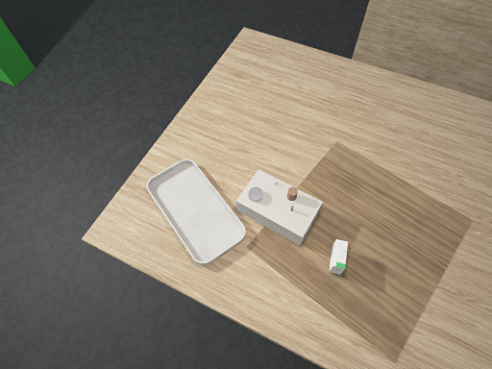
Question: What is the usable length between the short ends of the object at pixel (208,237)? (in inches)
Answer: 11.2

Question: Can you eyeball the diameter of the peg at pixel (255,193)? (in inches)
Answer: 1.4

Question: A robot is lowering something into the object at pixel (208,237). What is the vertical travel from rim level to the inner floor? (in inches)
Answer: 0.6

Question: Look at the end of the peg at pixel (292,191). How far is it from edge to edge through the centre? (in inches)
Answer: 1.0

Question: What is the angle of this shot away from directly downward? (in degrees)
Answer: 30

